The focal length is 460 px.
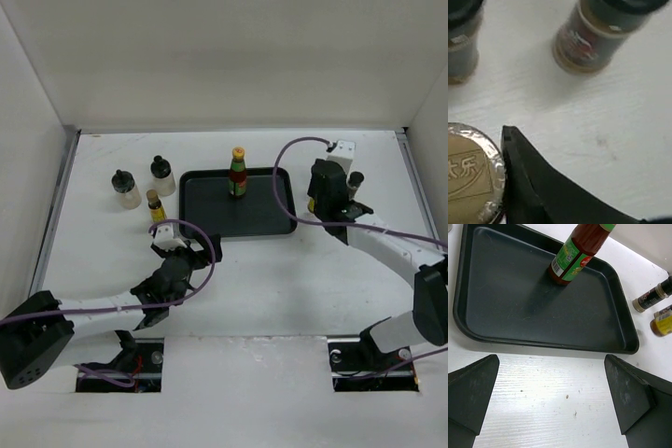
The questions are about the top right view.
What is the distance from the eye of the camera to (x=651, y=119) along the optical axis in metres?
0.322

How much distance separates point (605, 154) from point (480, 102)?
0.087m

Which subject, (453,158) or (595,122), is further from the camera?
(595,122)

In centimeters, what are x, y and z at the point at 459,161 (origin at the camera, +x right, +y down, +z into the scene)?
(-2.5, 1.3, 11.5)

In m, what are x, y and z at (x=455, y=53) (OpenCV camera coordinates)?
(-0.056, -0.032, 0.242)

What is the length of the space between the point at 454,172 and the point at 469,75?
0.190 m

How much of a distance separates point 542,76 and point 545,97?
15mm

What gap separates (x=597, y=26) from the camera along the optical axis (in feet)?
0.805

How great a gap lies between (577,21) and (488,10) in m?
0.082

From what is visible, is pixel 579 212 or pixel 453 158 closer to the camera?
pixel 579 212

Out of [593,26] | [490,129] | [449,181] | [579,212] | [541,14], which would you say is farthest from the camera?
[541,14]

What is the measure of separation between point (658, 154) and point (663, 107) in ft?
0.105

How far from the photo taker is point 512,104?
0.303 metres

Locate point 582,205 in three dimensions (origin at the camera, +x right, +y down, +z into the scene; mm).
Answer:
(4, 17, 87)

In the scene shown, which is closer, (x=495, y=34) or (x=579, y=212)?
(x=579, y=212)

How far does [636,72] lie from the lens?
0.328 m

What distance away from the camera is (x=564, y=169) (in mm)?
301

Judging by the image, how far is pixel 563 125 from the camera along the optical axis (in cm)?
30.8

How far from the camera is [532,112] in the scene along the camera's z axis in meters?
0.305

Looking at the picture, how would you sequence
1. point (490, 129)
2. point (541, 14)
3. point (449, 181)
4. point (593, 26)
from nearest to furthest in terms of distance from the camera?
point (449, 181) < point (593, 26) < point (490, 129) < point (541, 14)

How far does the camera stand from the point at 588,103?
31.5 centimetres

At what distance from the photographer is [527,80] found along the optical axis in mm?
310

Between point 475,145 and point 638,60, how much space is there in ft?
0.754
